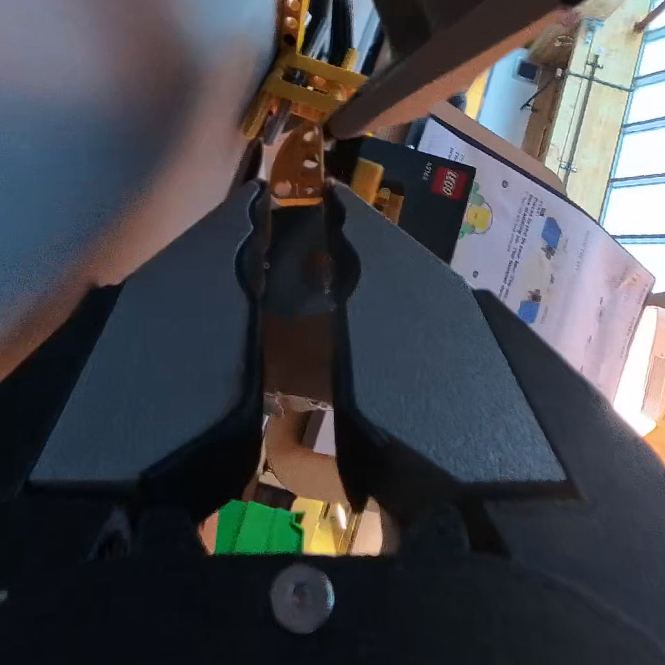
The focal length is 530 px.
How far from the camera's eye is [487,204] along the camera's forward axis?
467mm

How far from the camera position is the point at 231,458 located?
0.244 ft

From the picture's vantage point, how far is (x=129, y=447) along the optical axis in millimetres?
70

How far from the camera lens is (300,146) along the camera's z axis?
14.4 centimetres

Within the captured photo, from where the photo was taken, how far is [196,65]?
11.8 cm

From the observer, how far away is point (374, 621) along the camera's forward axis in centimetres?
5.4

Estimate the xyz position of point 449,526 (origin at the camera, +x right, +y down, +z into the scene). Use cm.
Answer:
(1.3, 2.0, 6.5)

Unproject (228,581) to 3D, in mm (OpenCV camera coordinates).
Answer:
(-10, 23, 56)

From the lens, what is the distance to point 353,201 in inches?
4.67

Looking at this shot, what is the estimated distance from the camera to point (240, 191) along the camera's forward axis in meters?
0.120

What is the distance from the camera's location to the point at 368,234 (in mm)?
109

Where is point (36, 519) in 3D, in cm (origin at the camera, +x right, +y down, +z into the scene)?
(-3.4, 2.0, 6.3)
